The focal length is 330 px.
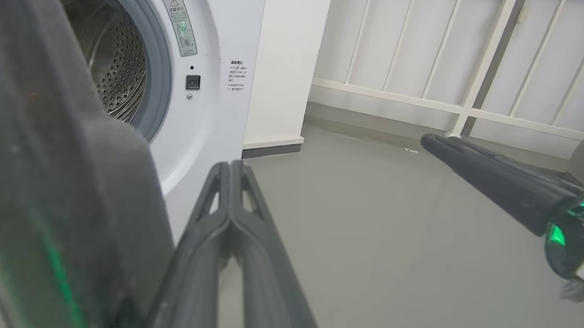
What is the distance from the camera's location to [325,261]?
91.2 cm

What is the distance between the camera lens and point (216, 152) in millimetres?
534

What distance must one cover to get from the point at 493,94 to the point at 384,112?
0.566 metres

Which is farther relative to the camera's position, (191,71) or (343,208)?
(343,208)

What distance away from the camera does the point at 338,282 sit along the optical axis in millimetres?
852

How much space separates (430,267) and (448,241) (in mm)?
179

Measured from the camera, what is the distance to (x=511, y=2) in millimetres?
1676

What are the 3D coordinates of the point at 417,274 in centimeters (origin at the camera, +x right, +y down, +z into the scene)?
(33.3, 29.8, 94.5)

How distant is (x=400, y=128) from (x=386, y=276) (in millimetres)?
1379

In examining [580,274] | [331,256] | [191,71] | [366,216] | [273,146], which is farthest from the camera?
[273,146]

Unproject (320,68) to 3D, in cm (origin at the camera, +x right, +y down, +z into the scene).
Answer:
(16.8, -58.2, 200.2)

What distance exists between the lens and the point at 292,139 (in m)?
1.471

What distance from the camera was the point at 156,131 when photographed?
18.78 inches

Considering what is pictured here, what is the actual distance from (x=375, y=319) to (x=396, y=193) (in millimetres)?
649

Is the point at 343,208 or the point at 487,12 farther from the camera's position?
the point at 487,12

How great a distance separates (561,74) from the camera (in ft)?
5.898

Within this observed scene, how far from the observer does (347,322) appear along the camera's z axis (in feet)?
2.461

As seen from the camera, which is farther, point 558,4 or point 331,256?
point 558,4

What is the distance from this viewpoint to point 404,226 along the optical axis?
45.11 inches

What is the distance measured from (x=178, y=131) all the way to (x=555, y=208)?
450mm

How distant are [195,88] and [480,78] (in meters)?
1.840

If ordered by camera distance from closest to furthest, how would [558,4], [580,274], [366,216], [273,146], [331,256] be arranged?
[580,274] → [331,256] → [366,216] → [273,146] → [558,4]

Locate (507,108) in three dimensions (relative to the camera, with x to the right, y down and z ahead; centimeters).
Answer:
(116.7, -30.7, 194.2)
